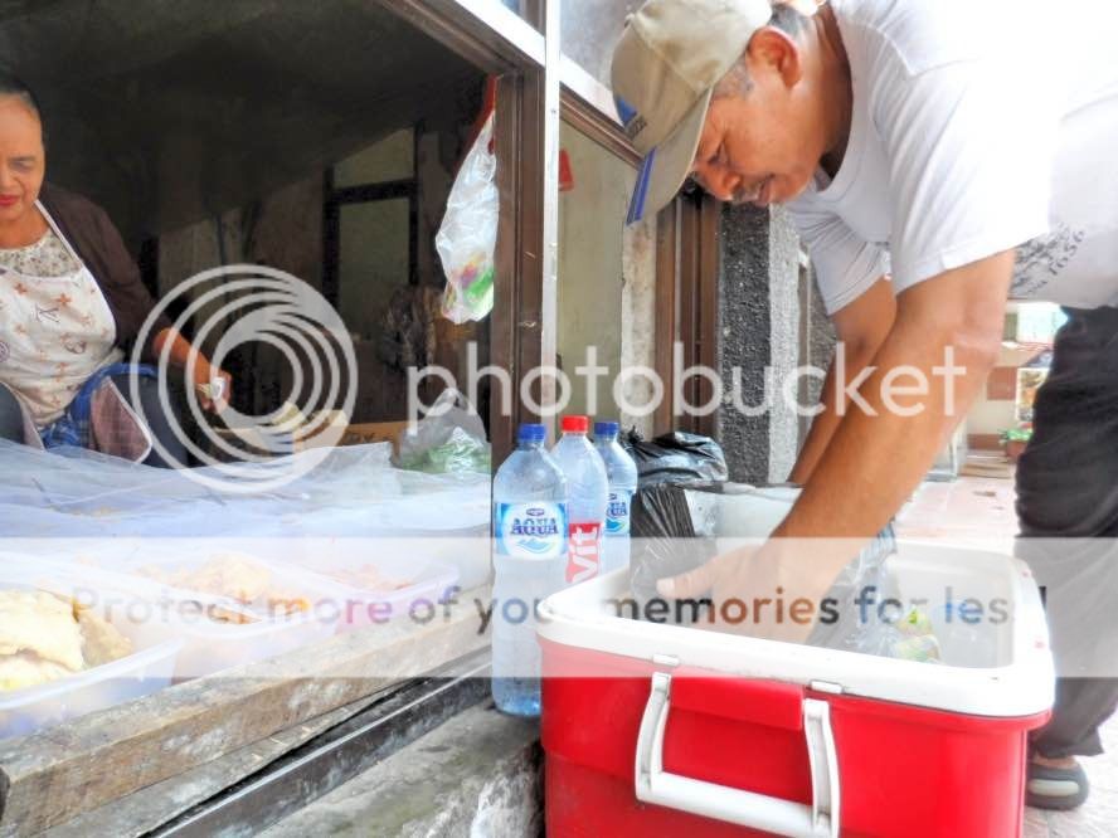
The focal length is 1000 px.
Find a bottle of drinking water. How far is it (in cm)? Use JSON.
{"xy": [524, 565], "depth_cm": 115.5}
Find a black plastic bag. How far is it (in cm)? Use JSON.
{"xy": [664, 540], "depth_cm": 101.3}
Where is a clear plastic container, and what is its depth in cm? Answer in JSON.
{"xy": [242, 618], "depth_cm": 98.4}
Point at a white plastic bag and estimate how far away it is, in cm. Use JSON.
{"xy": [470, 233], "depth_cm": 143.3}
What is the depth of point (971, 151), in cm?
80.4
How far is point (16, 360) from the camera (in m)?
1.508
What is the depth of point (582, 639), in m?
0.888
